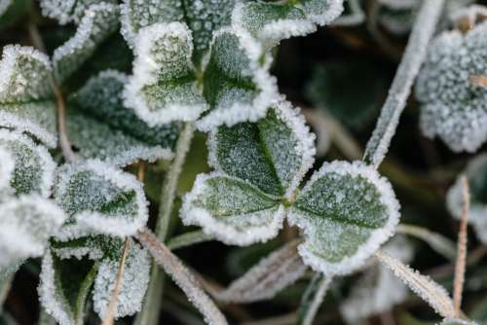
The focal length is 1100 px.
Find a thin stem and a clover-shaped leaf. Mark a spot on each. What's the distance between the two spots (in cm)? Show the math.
Thin stem: pixel (461, 248), depth: about 16.8 cm
Clover-shaped leaf: pixel (250, 177), depth: about 15.6 cm
Difference in the image plane: about 3.4 cm
Depth difference = 16.8 - 15.6 = 1.2 cm
Straight-line distance = sqrt(difference in the image plane^2 + depth difference^2) = sqrt(3.4^2 + 1.2^2) = 3.6 cm
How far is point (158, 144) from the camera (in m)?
0.165
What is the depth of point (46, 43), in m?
0.183
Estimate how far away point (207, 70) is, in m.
0.155
